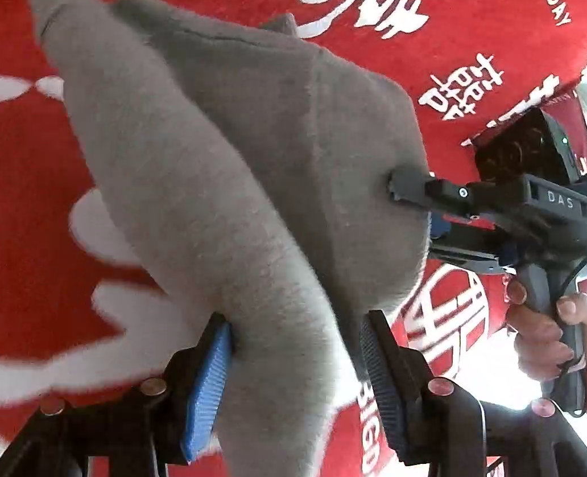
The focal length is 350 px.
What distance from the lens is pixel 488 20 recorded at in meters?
0.392

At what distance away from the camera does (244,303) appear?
0.120 m

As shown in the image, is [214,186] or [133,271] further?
[133,271]

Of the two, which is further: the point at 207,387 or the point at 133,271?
the point at 133,271

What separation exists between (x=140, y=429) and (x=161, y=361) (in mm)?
169

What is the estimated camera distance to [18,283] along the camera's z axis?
160 mm

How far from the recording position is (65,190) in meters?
0.193

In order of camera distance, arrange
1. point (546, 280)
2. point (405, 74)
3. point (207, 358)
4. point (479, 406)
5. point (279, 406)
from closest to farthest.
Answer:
point (479, 406) → point (207, 358) → point (279, 406) → point (546, 280) → point (405, 74)

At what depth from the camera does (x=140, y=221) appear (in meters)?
0.121

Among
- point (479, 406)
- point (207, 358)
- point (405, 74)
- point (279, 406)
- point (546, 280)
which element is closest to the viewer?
point (479, 406)

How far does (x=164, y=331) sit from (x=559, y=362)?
26.3 cm

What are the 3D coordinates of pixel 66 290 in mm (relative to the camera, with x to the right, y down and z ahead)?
(-139, 33, 183)

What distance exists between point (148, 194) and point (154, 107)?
0.106 ft

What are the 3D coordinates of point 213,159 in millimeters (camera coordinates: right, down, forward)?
(-28, -28, 120)

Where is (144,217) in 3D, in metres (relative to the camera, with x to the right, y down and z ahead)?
(-0.054, -0.007, 0.120)

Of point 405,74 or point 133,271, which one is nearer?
point 133,271

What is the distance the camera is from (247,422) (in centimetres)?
12.7

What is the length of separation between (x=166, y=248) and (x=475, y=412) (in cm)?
11.0

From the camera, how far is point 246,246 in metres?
0.119

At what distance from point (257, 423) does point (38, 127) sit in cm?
22.2

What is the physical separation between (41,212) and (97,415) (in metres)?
0.171

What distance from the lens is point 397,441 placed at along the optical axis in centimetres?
6.9

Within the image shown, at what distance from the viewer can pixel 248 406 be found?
127mm
